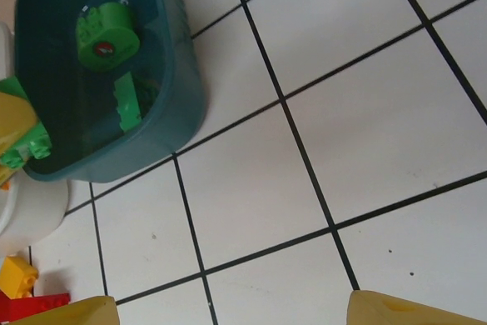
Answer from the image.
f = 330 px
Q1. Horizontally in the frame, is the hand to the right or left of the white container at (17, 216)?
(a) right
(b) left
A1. a

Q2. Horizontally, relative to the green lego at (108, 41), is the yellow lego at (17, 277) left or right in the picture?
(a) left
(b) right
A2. a

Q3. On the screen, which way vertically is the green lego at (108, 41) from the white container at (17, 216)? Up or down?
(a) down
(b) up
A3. b

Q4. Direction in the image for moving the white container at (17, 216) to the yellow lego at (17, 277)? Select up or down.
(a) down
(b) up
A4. a

